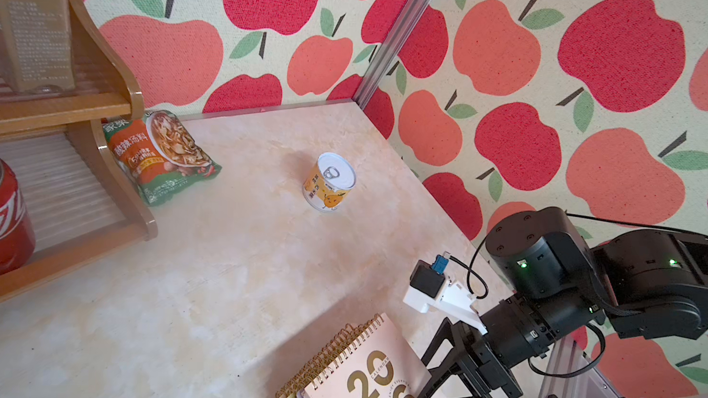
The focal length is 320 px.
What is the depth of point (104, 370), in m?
0.303
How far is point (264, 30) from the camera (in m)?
0.540
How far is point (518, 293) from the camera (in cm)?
32.2
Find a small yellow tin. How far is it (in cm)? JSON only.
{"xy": [329, 183], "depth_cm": 51.4}
